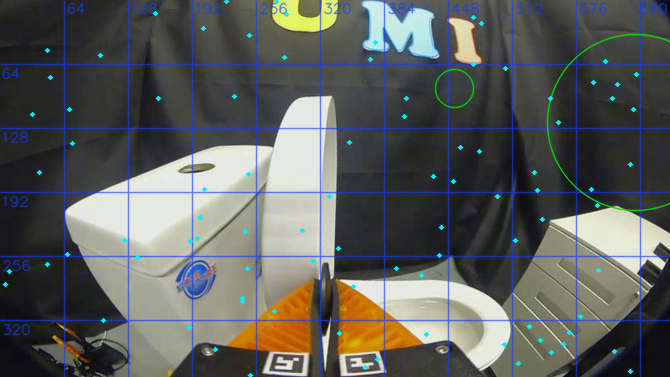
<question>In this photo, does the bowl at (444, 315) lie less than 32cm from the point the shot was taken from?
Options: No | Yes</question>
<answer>No</answer>
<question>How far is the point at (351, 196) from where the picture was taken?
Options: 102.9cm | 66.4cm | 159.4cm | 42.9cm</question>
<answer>102.9cm</answer>
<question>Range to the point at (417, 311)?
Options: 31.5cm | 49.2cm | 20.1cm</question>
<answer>49.2cm</answer>
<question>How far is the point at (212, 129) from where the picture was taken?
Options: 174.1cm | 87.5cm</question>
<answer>87.5cm</answer>
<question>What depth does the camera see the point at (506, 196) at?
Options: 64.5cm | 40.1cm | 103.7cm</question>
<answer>103.7cm</answer>
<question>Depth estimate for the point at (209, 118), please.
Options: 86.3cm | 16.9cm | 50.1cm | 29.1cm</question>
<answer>86.3cm</answer>
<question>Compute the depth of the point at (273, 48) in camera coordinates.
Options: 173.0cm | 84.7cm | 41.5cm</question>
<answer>84.7cm</answer>
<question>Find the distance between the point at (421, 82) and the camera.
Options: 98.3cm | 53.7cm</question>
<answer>98.3cm</answer>
